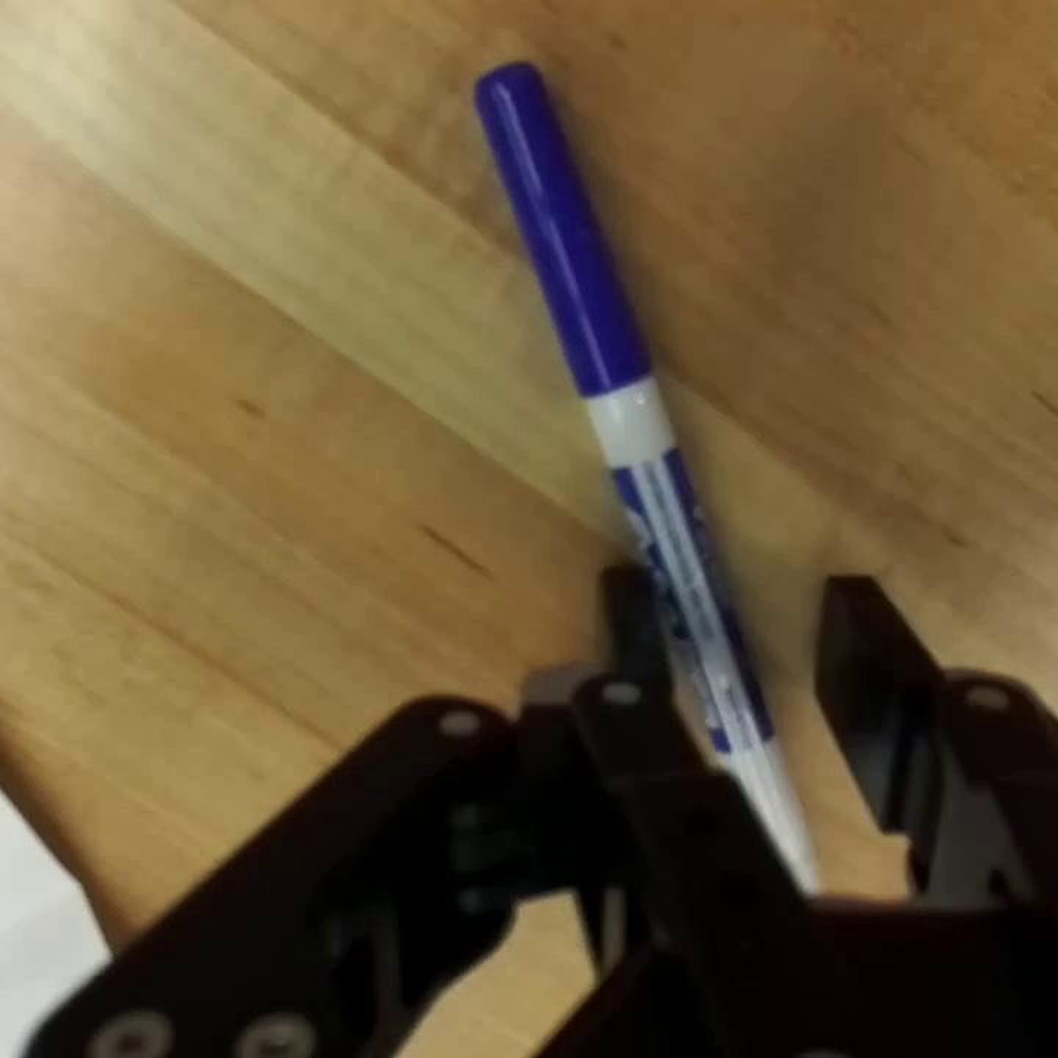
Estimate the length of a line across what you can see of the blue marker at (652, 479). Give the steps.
Physical size ≈ 1.1 cm
Endpoints: (618, 492), (686, 468)
Size in pixels = √((686 - 618)² + (492 - 468)²) = 72 px
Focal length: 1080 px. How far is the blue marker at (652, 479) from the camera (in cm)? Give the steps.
Distance from the camera = focal length · physical size / size in pixels = 1080 · 1.1 / 72 = 16.5 cm
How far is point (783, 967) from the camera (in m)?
0.076
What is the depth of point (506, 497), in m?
0.166
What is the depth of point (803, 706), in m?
0.175
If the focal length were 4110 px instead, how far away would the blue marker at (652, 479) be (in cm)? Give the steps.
Distance from the camera = focal length · physical size / size in pixels = 4110 · 1.1 / 72 = 62.8 cm
